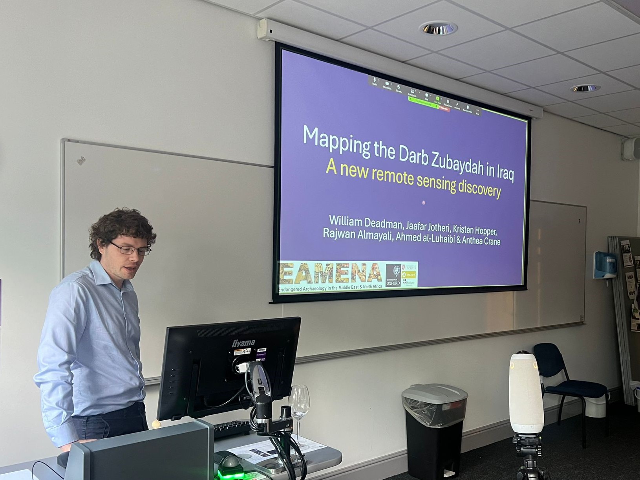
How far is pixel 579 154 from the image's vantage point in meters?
5.61

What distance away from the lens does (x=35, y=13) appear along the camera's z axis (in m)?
2.46

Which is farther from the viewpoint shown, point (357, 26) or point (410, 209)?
point (410, 209)

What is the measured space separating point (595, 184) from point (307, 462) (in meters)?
4.97

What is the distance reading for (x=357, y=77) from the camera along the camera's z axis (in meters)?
3.73

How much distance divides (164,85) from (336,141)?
118 centimetres

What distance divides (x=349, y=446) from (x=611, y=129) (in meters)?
4.41

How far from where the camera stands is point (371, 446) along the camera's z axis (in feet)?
12.5

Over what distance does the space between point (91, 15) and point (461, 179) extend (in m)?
2.88

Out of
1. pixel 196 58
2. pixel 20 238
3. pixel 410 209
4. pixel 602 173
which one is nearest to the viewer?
pixel 20 238

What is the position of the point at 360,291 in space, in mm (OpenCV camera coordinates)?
(267, 337, 3705)

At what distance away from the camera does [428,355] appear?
4.21 meters

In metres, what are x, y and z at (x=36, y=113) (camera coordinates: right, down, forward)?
(-1.24, -0.55, 2.46)

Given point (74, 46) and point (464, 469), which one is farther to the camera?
point (464, 469)

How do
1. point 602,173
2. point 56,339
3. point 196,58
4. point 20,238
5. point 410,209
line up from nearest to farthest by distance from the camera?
point 56,339
point 20,238
point 196,58
point 410,209
point 602,173

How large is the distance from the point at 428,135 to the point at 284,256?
5.17 ft

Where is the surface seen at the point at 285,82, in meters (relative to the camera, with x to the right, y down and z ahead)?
(-0.21, -0.93, 3.33)

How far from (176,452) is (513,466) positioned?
11.4ft

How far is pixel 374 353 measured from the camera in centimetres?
384

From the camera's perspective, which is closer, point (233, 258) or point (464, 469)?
point (233, 258)

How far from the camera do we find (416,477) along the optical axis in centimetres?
392

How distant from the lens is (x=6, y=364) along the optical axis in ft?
7.86

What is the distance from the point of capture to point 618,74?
418 centimetres
